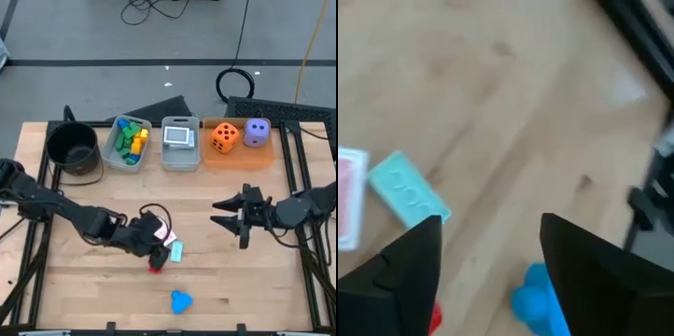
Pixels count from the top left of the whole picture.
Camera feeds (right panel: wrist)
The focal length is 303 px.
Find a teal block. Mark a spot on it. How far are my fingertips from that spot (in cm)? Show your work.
Where the fingertips would meet: at (489, 223), depth ≈ 11.0 cm
Teal block: at (409, 190), depth ≈ 22.5 cm
Ahead = object depth - fingertip depth = 22.5 - 11.0 = 11.5 cm
Right of the fingertips ≈ -4.9 cm
Down from the fingertips ≈ -0.5 cm
Total distance = √(ahead² + right² + down²) = √(11.5² + (-4.9)² + (-0.5)²) = 12.5 cm
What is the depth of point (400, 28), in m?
0.26
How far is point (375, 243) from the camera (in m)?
0.21
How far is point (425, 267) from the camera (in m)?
0.08
